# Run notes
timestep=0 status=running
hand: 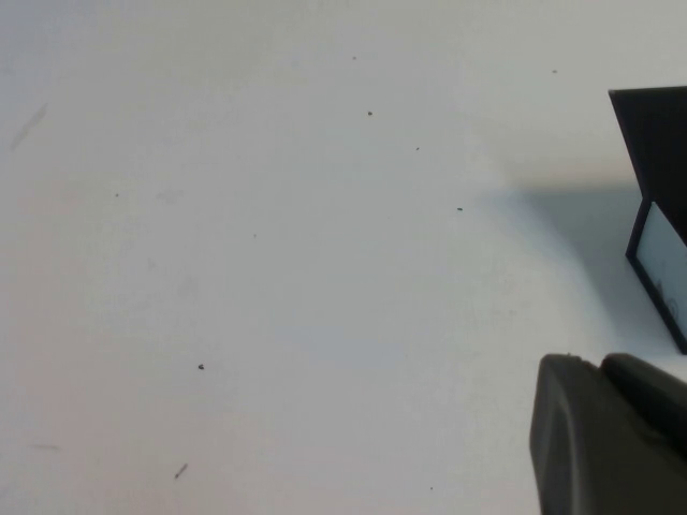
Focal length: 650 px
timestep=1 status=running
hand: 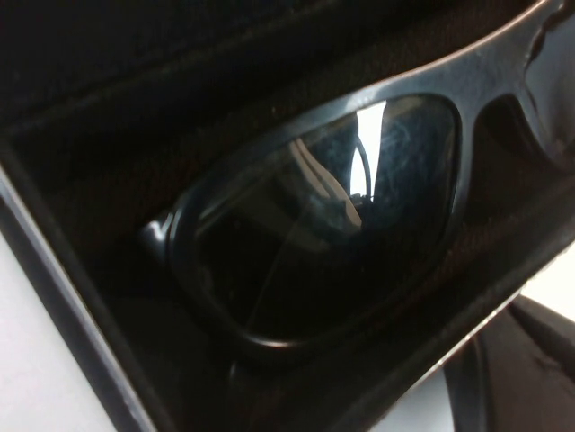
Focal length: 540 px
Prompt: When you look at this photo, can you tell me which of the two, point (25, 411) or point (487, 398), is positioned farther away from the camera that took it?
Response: Point (25, 411).

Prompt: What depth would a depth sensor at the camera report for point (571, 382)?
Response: 7.9 cm.

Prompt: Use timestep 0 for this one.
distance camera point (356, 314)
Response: 30.9 cm.

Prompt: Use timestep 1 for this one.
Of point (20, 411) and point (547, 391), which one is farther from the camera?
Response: Point (20, 411).

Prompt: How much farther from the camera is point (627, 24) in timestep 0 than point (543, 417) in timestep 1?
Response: 42.3 cm.

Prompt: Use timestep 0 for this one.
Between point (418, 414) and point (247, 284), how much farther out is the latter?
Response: 6.5 cm.

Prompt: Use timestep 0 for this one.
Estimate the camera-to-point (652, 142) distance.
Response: 29.6 cm.

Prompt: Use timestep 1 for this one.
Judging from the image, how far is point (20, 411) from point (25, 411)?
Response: 0.1 cm.

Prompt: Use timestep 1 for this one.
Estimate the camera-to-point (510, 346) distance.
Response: 8.9 cm.

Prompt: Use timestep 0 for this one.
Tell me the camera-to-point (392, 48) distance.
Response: 49.7 cm.

